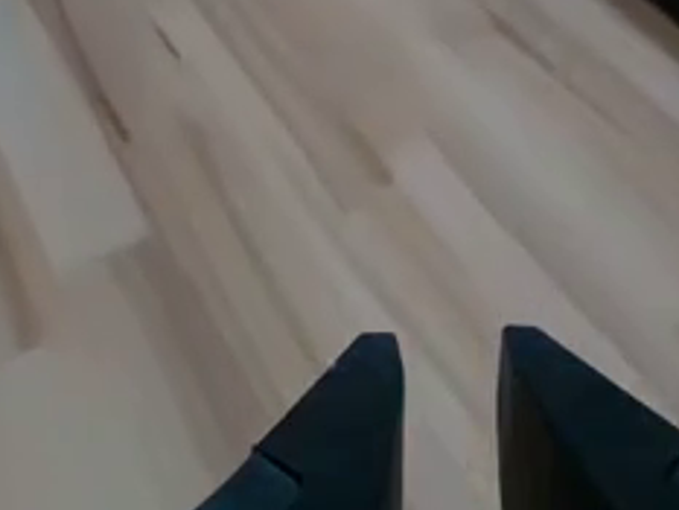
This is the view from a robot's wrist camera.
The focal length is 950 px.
Find the real distance, not the image one, between point [464, 386] and point [319, 409]. Use a full sentence.
=> The distance of point [464, 386] from point [319, 409] is about 25 cm.
Find the real distance, not the image one, between point [616, 322] and point [412, 482]. Use a full sentence.
=> The distance of point [616, 322] from point [412, 482] is about 9 cm.
Find the real distance, not the image one, between point [141, 109] and point [595, 13]. Use a full sentence.
=> The distance of point [141, 109] from point [595, 13] is about 21 cm.
Distance of point [141, 109] from camera < 97 cm? (Y/N)
=> Y.
Check if point [319, 409] is closer to camera than point [563, 21]. (Y/N)
=> Y.
I'm trying to tell which is farther from the camera, point [595, 13] or point [616, 322]. Use a full sentence.
=> Checking point [595, 13] against point [616, 322], the farther from the camera turns out to be point [595, 13].
Find the depth of point [412, 482]. Use a full sentence.
=> In camera coordinates, point [412, 482] has a depth of 31 cm.
At what distance from the camera does point [464, 386] appear? Use a full sentence.
=> The scene depth at point [464, 386] is 33 cm.
